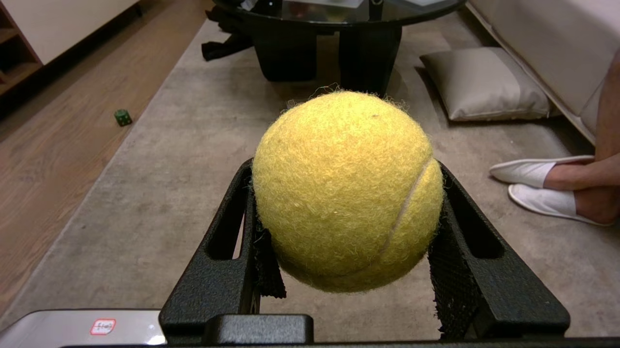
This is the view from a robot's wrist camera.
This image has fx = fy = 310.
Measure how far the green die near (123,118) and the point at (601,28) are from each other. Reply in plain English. Roughly 62.6 inches in a straight line.
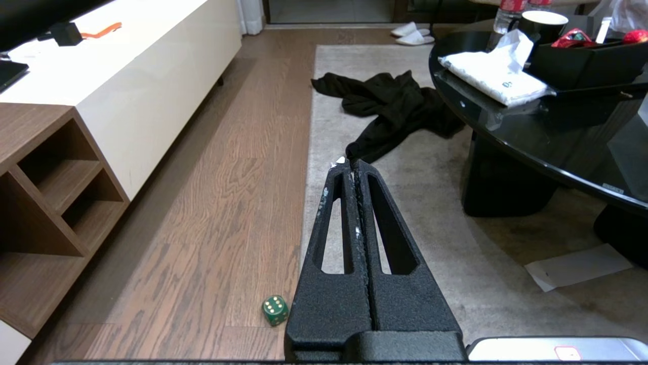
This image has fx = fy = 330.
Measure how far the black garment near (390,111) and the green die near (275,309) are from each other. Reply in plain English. Roughly 33.2 inches in a straight line.
